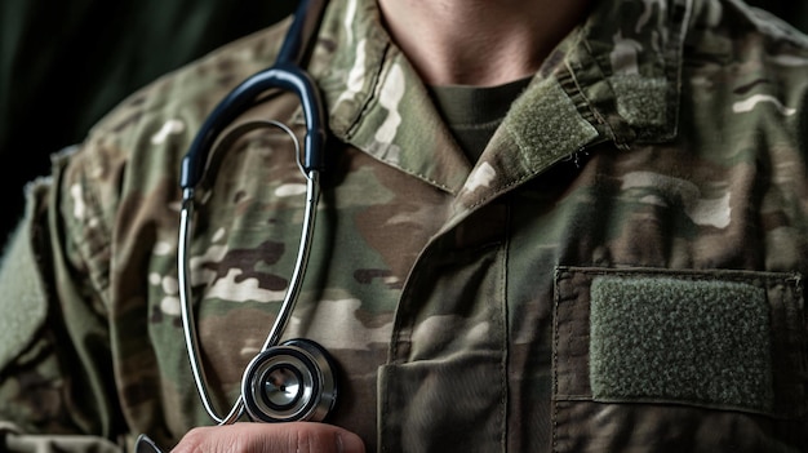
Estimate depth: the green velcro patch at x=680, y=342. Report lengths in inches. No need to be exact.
31 inches

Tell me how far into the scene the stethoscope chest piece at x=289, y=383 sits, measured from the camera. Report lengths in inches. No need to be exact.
32 inches

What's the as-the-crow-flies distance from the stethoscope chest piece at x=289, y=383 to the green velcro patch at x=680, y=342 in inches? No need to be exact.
8 inches

